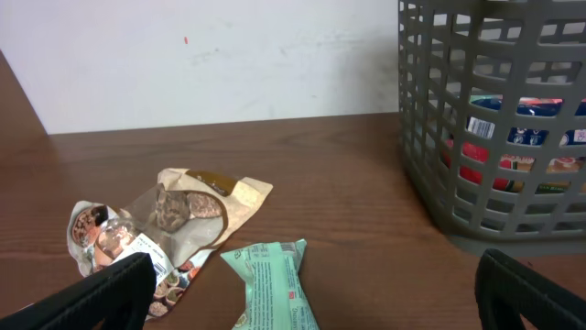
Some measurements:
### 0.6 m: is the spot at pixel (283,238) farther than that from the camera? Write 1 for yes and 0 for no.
0

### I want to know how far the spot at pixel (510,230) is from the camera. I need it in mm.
258 mm from the camera.

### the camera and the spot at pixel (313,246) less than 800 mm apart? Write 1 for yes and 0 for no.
1

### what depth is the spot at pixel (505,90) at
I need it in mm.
It's 193 mm away.

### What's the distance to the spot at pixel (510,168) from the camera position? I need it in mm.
Roughly 230 mm.

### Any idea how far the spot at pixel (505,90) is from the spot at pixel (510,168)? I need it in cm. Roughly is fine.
The distance is about 7 cm.

